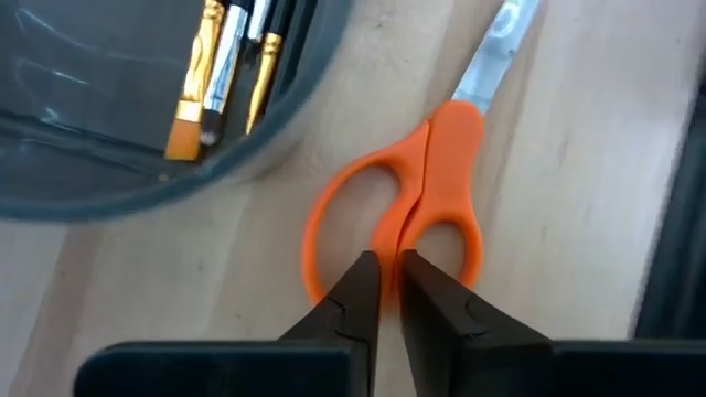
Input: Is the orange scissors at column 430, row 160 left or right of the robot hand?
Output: right
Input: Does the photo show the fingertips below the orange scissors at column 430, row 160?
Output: yes
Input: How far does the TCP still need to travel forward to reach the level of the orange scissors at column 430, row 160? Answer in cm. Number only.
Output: 0.8
